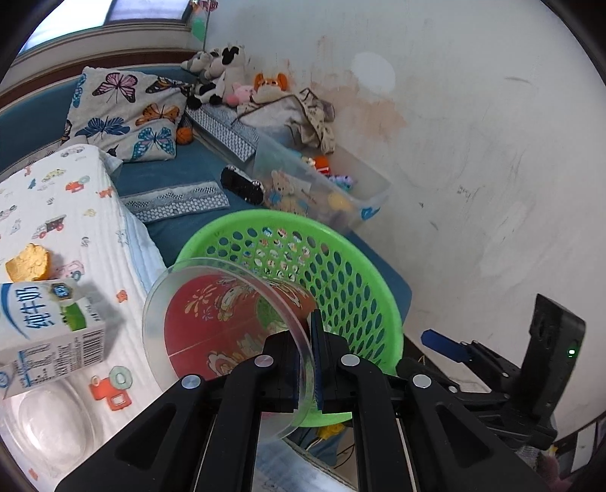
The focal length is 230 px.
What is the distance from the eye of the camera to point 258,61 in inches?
32.46

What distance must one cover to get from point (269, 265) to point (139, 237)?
0.195m

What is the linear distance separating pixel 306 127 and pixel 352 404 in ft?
2.898

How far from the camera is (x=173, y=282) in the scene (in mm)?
116

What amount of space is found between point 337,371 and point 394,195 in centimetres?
81.6

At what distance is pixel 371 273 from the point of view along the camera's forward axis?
1.048 ft

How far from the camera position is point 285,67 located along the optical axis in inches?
30.61

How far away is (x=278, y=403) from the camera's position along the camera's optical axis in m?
0.066

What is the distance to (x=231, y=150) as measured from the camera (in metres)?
0.818

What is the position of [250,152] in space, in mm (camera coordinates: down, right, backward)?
(-384, -191, -779)

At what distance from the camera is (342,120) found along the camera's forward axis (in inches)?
30.14

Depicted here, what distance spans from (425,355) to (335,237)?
96.2 centimetres

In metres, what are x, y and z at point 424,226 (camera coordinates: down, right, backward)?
(-0.112, 0.439, -0.753)

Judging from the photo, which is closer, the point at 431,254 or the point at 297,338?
the point at 297,338

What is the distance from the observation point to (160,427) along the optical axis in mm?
45

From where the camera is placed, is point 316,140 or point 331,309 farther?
point 316,140

